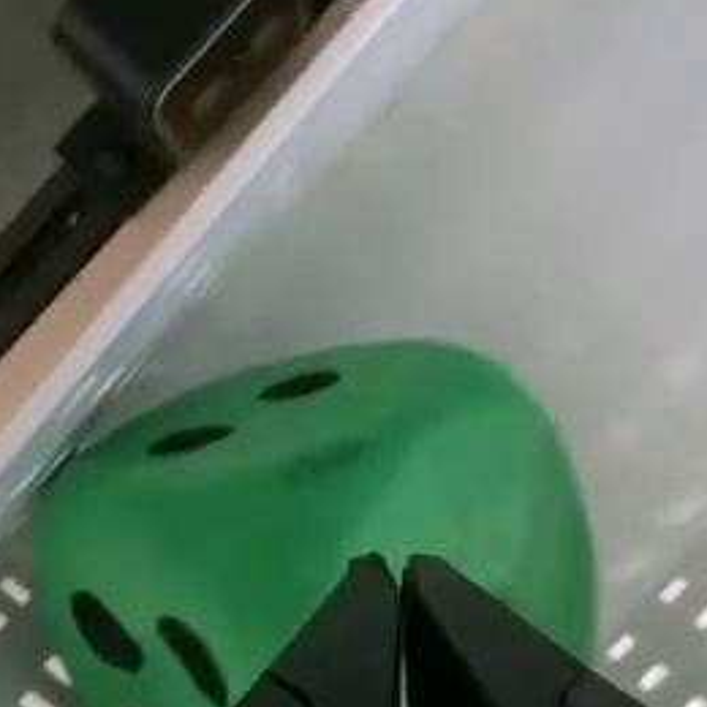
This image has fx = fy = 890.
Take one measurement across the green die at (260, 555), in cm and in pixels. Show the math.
Physical size ≈ 9.7 cm
Edges: (47, 615), (573, 468)
Apparent size = sqrt((573 - 47)^2 + (615 - 468)^2) = 546 px
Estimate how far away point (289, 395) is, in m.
0.15
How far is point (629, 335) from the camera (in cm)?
22.2
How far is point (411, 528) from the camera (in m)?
0.13
